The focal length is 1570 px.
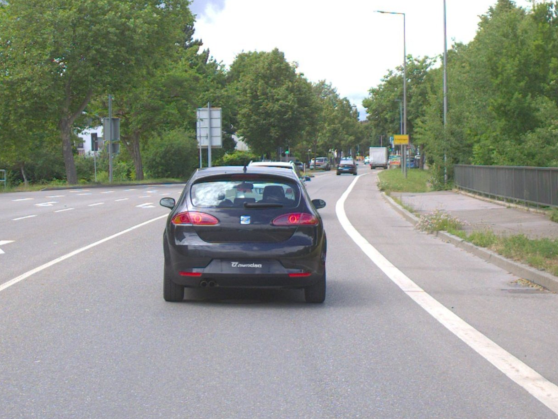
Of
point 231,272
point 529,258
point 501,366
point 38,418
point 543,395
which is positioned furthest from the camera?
point 529,258

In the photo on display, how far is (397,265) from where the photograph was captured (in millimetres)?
21741

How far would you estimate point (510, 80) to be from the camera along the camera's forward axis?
5811 cm

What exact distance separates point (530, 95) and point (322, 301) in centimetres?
4223

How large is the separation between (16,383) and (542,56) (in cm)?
5224

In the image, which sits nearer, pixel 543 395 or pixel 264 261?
pixel 543 395

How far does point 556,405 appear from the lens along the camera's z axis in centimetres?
974

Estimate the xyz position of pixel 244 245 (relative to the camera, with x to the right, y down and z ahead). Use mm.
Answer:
(-346, 360, 15570)

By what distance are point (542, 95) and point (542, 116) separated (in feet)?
3.82

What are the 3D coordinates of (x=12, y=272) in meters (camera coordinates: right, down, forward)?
(-3.36, 0.78, 19.68)

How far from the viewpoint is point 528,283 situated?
19.2 metres

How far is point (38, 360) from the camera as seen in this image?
1143cm

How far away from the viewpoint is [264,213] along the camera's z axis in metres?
15.6

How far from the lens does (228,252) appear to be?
15566 mm

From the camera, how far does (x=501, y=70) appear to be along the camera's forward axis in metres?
62.9

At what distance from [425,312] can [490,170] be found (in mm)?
38859

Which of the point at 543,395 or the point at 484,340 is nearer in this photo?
the point at 543,395

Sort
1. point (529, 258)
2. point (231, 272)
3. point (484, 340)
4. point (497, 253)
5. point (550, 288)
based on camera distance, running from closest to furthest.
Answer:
1. point (484, 340)
2. point (231, 272)
3. point (550, 288)
4. point (529, 258)
5. point (497, 253)

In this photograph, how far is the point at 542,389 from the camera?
10.3 meters

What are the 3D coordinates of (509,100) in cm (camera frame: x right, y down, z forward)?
(848, -397, 5795)

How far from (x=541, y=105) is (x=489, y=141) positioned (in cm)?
390

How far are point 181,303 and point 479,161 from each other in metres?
43.5

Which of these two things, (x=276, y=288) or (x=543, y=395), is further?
(x=276, y=288)
